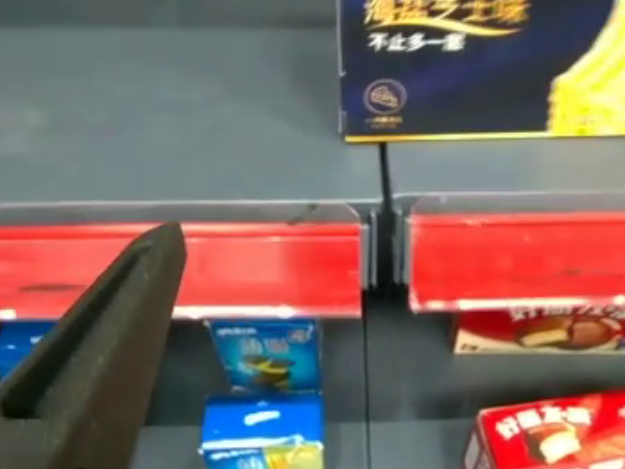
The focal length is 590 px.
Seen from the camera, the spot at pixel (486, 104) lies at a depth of 240 mm.
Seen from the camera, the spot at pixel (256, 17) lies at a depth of 335 mm.
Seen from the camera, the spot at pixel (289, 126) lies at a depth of 269 mm.
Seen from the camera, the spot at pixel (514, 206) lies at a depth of 227 mm.
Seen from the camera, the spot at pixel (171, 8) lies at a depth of 345 mm.
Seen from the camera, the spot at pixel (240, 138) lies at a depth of 265 mm.
